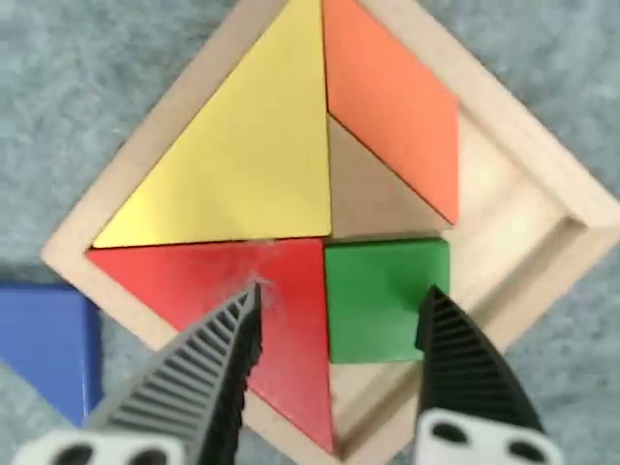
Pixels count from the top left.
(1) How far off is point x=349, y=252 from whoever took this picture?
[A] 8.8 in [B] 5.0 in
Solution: B
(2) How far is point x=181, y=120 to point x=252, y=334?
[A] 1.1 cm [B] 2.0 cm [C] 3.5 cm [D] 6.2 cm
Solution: D
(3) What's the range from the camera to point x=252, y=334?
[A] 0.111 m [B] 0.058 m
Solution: A
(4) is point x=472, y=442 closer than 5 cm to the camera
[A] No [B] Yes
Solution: A
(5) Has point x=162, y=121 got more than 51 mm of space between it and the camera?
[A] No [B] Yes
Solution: B
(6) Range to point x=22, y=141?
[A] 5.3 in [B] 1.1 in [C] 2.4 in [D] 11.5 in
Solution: A
